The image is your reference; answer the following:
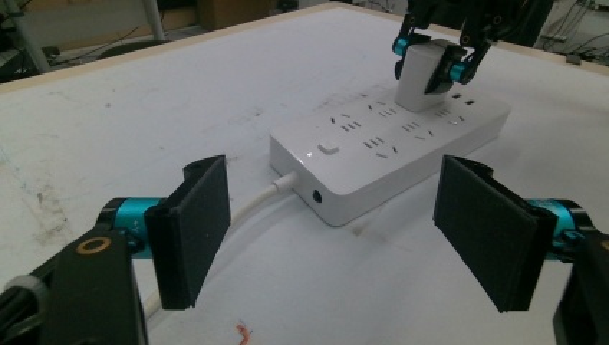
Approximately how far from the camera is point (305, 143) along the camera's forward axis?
22.4 centimetres

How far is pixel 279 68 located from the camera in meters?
0.398

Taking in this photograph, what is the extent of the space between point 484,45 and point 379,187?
135mm

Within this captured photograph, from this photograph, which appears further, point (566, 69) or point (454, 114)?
point (566, 69)

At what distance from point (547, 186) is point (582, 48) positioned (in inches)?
122.87

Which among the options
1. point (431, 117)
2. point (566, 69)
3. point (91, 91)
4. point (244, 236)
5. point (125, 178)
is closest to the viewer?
point (244, 236)

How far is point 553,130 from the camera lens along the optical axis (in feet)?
1.045

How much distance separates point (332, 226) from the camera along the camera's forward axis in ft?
0.677

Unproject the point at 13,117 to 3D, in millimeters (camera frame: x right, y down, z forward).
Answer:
(-270, -51, 287)

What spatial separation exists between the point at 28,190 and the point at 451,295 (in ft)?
0.937

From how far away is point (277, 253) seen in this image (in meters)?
0.188

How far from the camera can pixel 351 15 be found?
0.612m

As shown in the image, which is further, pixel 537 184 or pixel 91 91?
pixel 91 91

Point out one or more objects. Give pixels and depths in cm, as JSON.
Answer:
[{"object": "charger", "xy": [422, 78], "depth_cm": 25.4}]

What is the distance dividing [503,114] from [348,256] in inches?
7.98

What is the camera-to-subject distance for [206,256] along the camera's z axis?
3.42 inches

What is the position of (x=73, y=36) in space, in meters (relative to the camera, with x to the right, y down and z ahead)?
(-1.157, -0.681, 1.549)

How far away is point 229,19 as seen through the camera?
246.3cm
